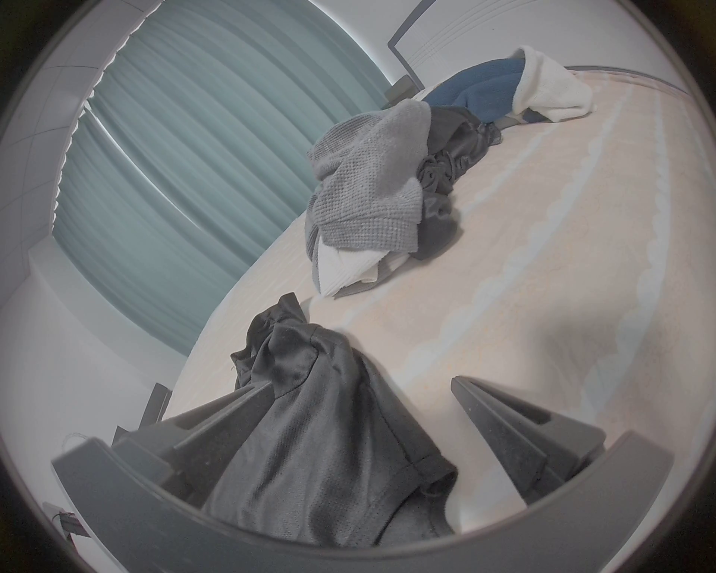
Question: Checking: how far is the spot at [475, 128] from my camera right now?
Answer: 19.4cm, roughly.

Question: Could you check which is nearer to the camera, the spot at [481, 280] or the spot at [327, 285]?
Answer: The spot at [481, 280] is closest.

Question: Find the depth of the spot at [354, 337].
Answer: 15.5cm from the camera.

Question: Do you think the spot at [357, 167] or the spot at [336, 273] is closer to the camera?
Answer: The nearer one is the spot at [357, 167].

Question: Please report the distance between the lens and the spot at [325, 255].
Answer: Looks like 19.4cm.

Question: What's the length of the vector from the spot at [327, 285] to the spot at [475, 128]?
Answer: Roughly 28.9cm.

